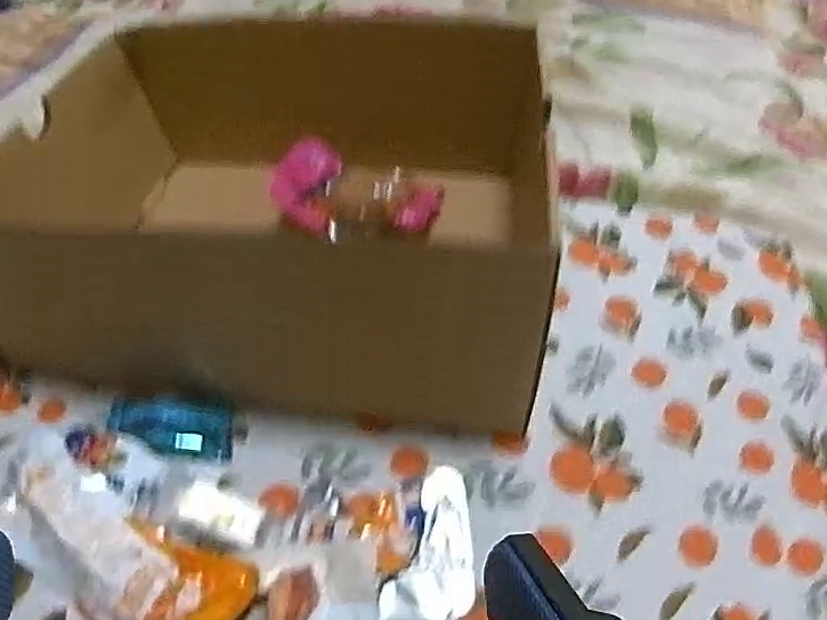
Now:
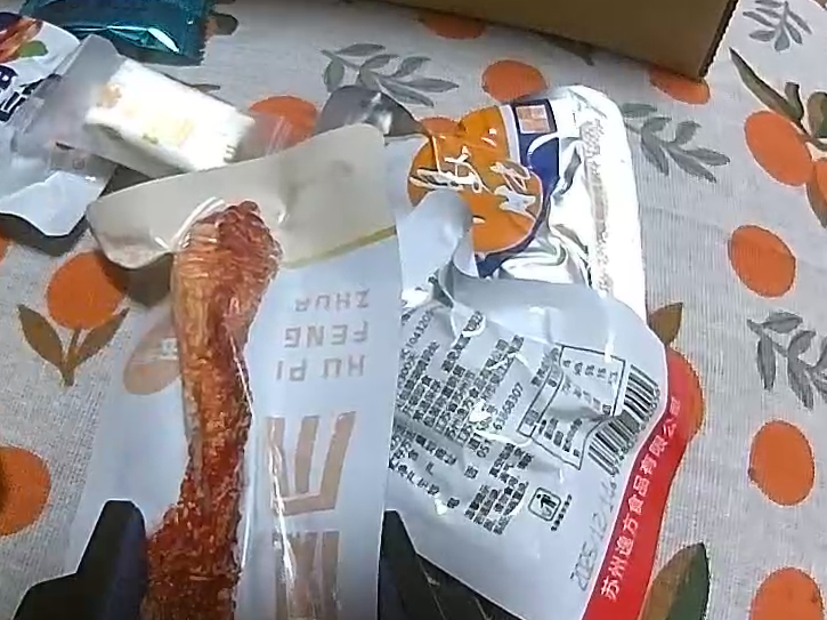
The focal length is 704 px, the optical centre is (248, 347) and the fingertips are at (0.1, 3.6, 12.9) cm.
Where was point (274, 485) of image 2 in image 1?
out of view
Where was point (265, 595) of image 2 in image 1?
out of view
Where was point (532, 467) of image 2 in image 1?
out of view
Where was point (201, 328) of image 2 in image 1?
out of view
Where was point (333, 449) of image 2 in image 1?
out of view
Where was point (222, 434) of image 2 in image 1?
out of view
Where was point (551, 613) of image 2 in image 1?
out of view
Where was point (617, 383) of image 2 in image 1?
out of view
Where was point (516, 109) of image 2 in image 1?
[403, 492]
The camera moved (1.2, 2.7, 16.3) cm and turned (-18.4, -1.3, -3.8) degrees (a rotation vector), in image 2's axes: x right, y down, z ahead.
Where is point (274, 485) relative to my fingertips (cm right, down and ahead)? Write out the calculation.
Match in image 1: out of view, so can't triangulate
Depth ≈ 11.8 cm
Right of the camera = (x − centre x) × depth ÷ focal length = (274 − 248) × 11.8 ÷ 704 = 0.4 cm
Down from the camera = (y − centre y) × depth ÷ focal length = (485 − 347) × 11.8 ÷ 704 = 2.3 cm
Offset = (right, down, depth) − fingertips = (0.4, 2.3, 11.8) − (0.1, 3.6, 12.9) = (0.3, -1.3, -1.1) cm
Between the fingers? maybe
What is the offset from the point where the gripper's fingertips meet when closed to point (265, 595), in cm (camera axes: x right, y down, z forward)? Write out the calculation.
Match in image 1: out of view, so can't triangulate
Depth ≈ 11.0 cm
Right of the camera = (x − centre x) × depth ÷ focal length = (265 − 248) × 11.0 ÷ 704 = 0.3 cm
Down from the camera = (y − centre y) × depth ÷ focal length = (595 − 347) × 11.0 ÷ 704 = 3.9 cm
Offset = (right, down, depth) − fingertips = (0.3, 3.9, 11.0) − (0.1, 3.6, 12.9) = (0.2, 0.3, -1.9) cm
Between the fingers? yes
